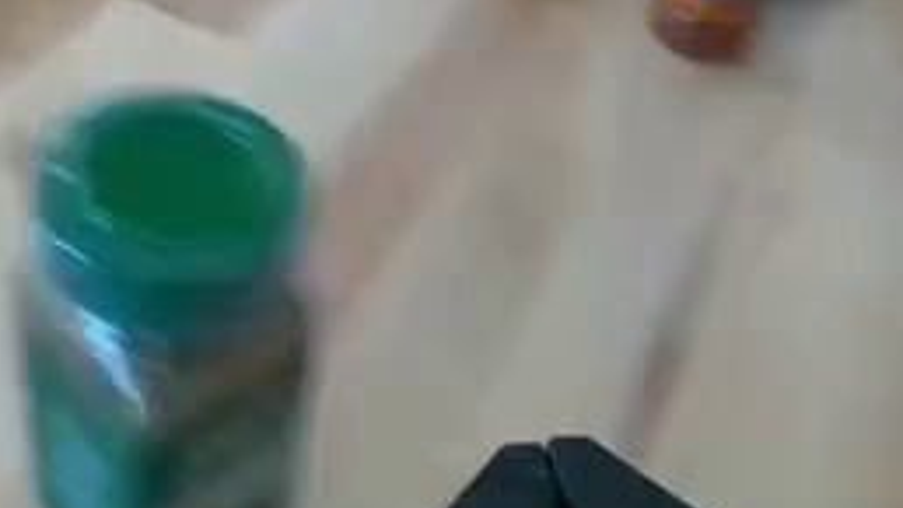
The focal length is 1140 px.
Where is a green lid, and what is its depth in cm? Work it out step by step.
Pixel: (166, 201)
Edge pixels: (36, 213), (302, 213)
Size in pixels = 302 - 36 = 266 px
Actual size: about 4.1 cm
Depth = focal length * actual size / size in pixels = 1140 * 4.1 / 266 = 17.6 cm
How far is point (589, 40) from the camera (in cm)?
42.6
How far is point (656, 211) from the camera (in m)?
0.365
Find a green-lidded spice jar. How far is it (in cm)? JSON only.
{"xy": [166, 327], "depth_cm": 17.5}
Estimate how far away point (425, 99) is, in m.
0.383
